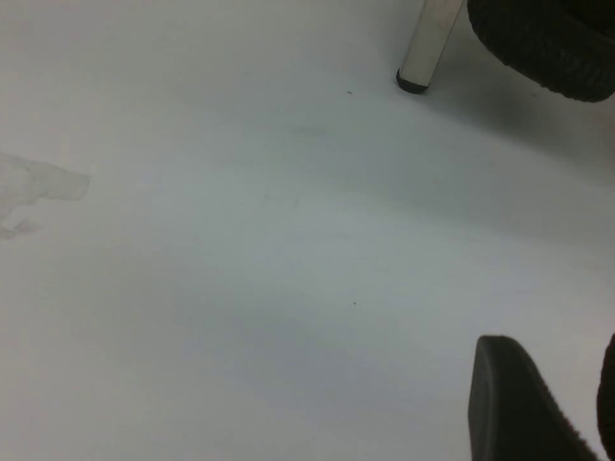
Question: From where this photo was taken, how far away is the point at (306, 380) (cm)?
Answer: 22.9 centimeters.

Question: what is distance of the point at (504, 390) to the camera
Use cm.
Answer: Looks like 9.2 centimeters.

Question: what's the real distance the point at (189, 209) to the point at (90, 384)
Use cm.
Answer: Straight line: 9.2 centimeters.

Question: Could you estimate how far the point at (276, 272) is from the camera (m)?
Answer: Around 0.260 meters.

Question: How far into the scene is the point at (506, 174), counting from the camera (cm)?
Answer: Depth: 34.6 centimeters.

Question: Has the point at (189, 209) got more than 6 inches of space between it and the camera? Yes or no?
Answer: yes

